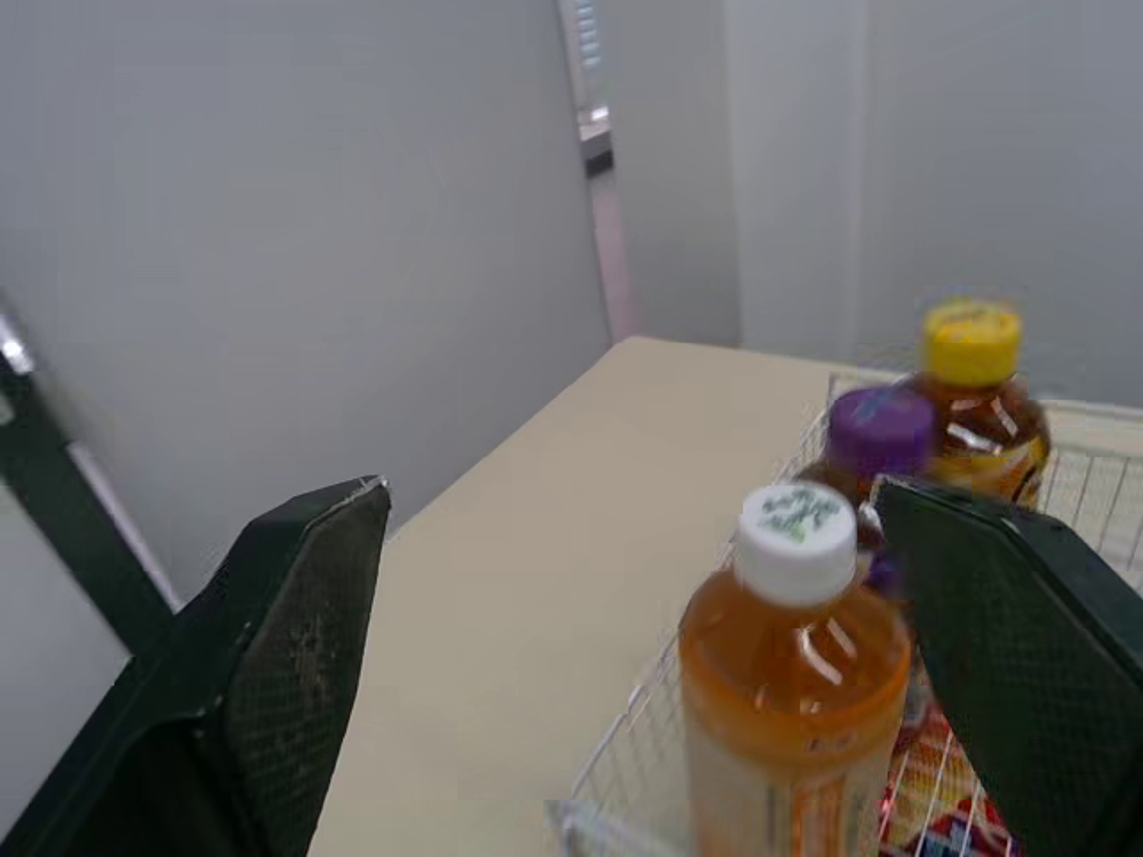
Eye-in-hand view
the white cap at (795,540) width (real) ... 29mm
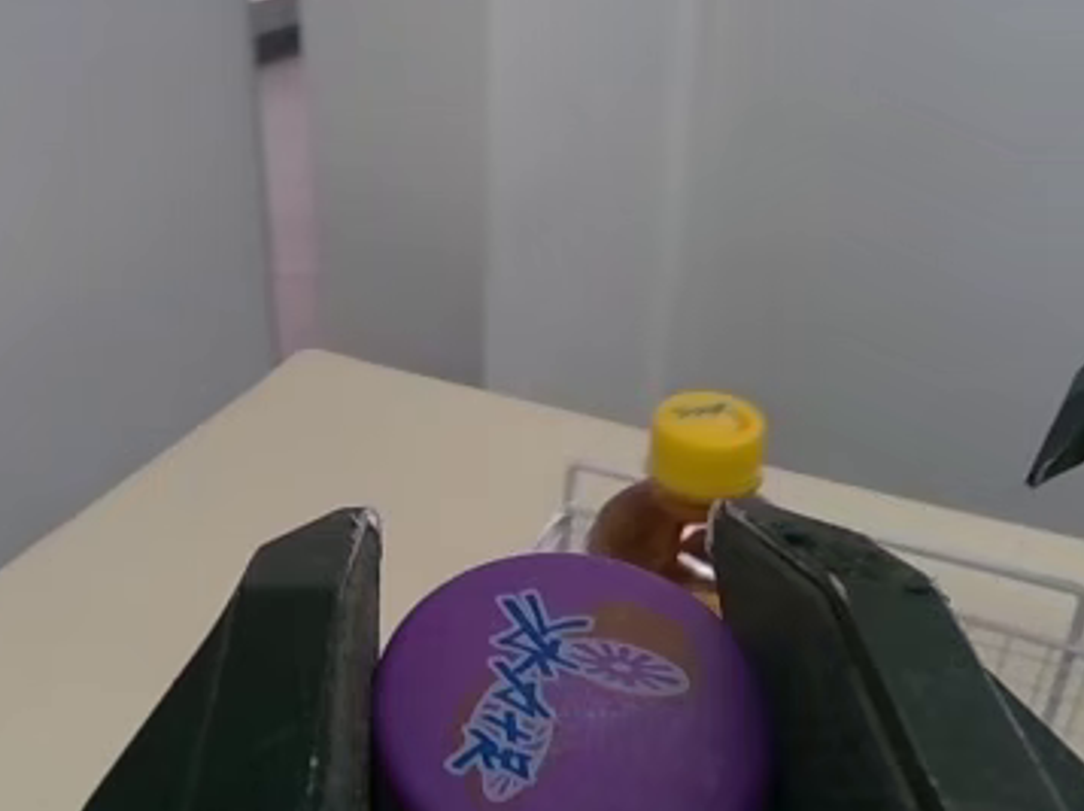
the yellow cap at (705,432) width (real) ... 27mm
